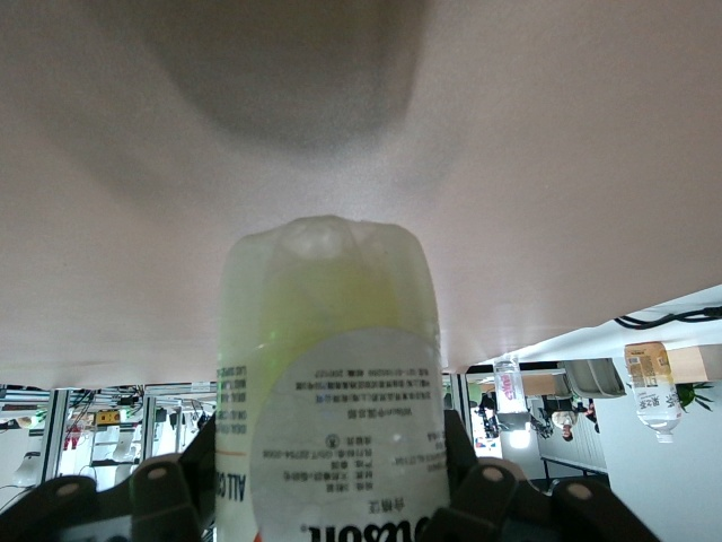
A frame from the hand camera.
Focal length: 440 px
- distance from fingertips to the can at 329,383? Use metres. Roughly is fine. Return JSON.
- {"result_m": 0.06}
